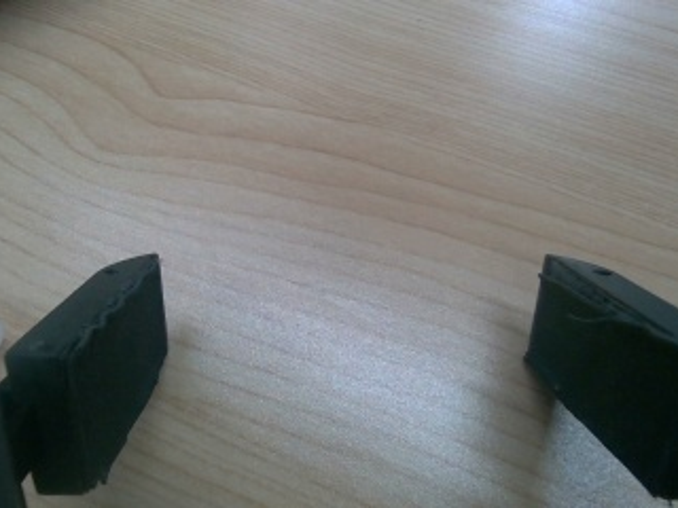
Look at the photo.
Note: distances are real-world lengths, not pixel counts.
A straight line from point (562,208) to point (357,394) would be 74 millimeters long.
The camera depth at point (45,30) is 148 millimeters.
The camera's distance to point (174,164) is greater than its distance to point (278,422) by 30 millimeters.
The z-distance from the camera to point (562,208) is 125 millimeters.
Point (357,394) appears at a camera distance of 99 millimeters.
